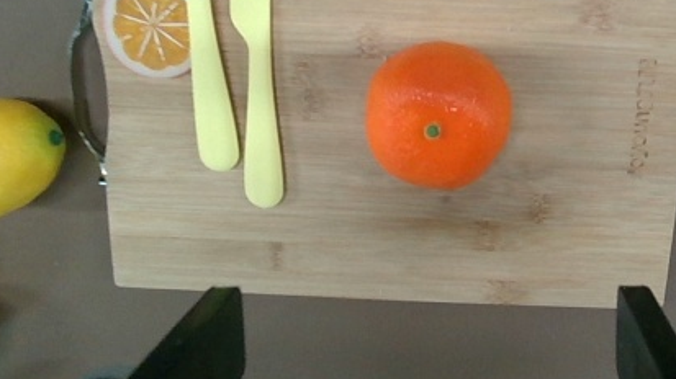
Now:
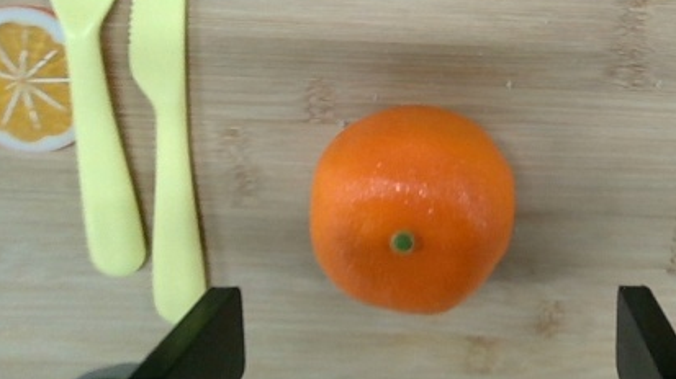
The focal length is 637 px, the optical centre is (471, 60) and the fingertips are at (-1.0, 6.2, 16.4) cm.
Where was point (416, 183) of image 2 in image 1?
[442, 92]
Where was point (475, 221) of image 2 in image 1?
[484, 120]
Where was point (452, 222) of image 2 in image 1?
[468, 119]
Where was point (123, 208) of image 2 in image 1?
[224, 121]
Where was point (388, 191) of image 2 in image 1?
[422, 97]
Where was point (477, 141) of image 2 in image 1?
[485, 67]
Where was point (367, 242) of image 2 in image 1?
[407, 131]
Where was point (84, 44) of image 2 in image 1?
out of view
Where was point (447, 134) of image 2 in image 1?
[463, 61]
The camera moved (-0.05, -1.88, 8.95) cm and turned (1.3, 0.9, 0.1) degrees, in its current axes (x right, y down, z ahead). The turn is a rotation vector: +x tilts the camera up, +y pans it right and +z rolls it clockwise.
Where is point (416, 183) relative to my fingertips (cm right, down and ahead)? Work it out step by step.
Match in image 1: (442, 92)
Lens distortion: small
Corrected for the turn = (442, 92) rotated by (-1.3, -0.9, -0.1) degrees = (432, 107)
Shift in y = 107 - 183 = -76 px
Pixels from centre = 107 - 60 = 47 px
Depth = (focal length * move down - pixels from centre * move ahead) / shift = (637 * (-1.88) - 47 * 8.95) / (-76) = (-1197.56 - 420.65) / (-76) = -1618.21 / (-76) = 21.3 cm
Right of the camera = (x - centre x) * depth / focal length = (416 - 471) * 21.3 / 637 = -1.8 cm
Down from the camera = (y - centre y) * depth / focal length = (183 - 60) * 21.3 / 637 = 4.1 cm
From the fingertips = (right, down, depth) - fingertips = (-1.8, 4.1, 21.3) - (-1.0, 6.2, 16.4) = (-0.8, -2.1, 4.9) cm
Between the fingers? no
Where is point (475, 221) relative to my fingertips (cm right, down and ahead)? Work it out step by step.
Match in image 1: (484, 120)
Lens distortion: small
Corrected for the turn = (484, 120) rotated by (-1.3, -0.9, -0.1) degrees = (474, 135)
Shift in y = 135 - 221 = -86 px
Pixels from centre = 135 - 60 = 75 px
Depth = (focal length * move down - pixels from centre * move ahead) / shift = (637 * (-1.88) - 75 * 8.95) / (-86) = (-1197.56 - 671.25) / (-86) = -1868.81 / (-86) = 21.7 cm
Right of the camera = (x - centre x) * depth / focal length = (475 - 471) * 21.7 / 637 = 0.1 cm
Down from the camera = (y - centre y) * depth / focal length = (221 - 60) * 21.7 / 637 = 5.5 cm
From the fingertips = (right, down, depth) - fingertips = (0.1, 5.5, 21.7) - (-1.0, 6.2, 16.4) = (1.1, -0.7, 5.3) cm
Between the fingers? no
